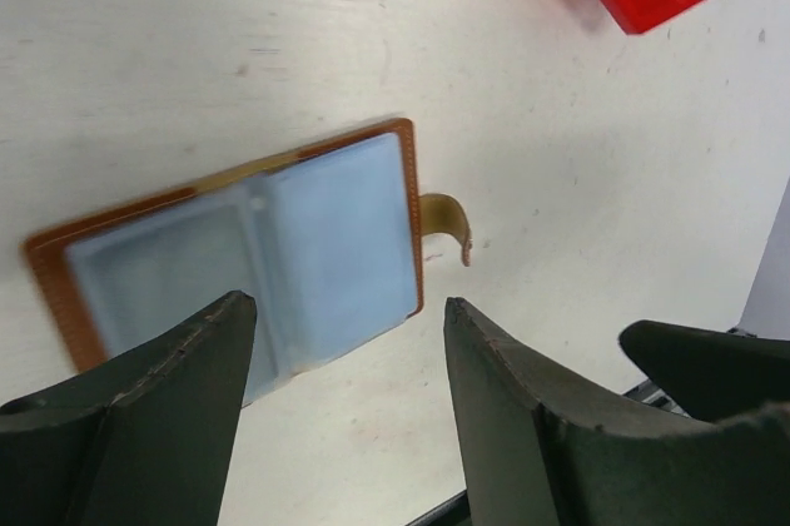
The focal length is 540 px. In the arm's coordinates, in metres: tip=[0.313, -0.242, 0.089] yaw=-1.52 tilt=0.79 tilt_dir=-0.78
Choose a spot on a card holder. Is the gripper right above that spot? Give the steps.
Card holder: at (296, 228)
Going straight down, the gripper lands at: (237, 230)
Error right in the picture ≈ 0.026 m
Error up in the picture ≈ -0.004 m
Picture right, in the arm's axes = (cos(yaw), sin(yaw)) = (cos(-1.52), sin(-1.52)) = (0.051, -0.999)
Picture up, in the arm's axes = (-sin(yaw), cos(yaw)) = (0.999, 0.051)
Move = error right · picture right + error up · picture up = 0.026 · (0.051, -0.999) + (-0.004) · (0.999, 0.051) = (-0.003, -0.026) m
Target = tip + move = (0.313, -0.242) + (-0.003, -0.026) = (0.310, -0.268) m
Distance to move = √((-0.003)² + (-0.026)²) = 0.026 m
Lined up (within 0.02 m)? 0.026 ≥ 0.02, so no
